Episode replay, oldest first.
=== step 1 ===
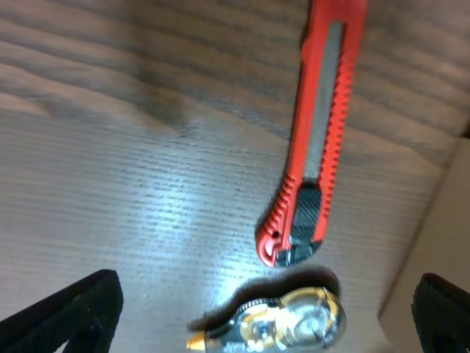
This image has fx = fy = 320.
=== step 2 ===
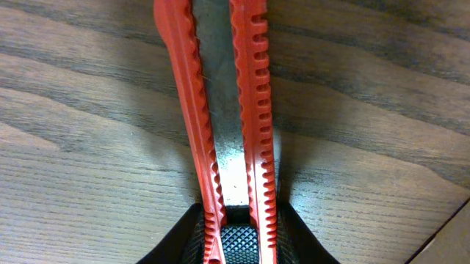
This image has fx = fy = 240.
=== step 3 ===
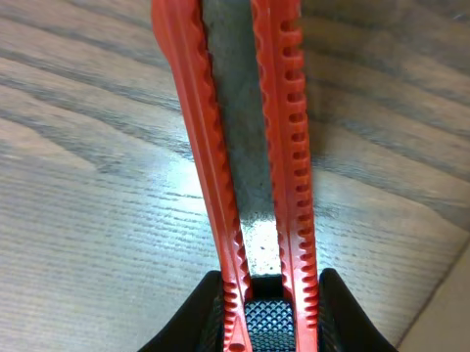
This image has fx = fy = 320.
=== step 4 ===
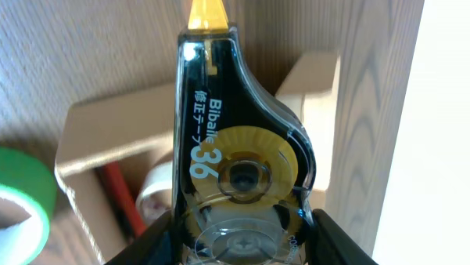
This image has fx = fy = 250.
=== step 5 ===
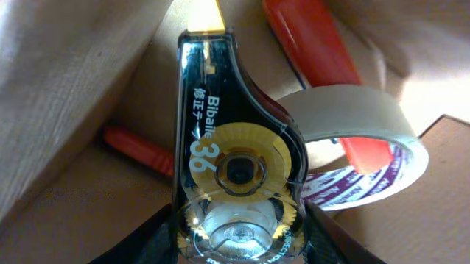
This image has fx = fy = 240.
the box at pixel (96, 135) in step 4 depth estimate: 6.8 inches
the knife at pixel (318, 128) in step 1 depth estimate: 6.1 inches
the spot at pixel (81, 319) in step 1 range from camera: 3.3 inches
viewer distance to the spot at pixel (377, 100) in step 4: 17.4 inches
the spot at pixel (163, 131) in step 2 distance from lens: 3.1 inches
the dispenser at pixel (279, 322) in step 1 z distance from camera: 7.4 inches
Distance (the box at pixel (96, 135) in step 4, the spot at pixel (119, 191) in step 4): 4.0 inches
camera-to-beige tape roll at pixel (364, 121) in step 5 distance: 4.0 inches
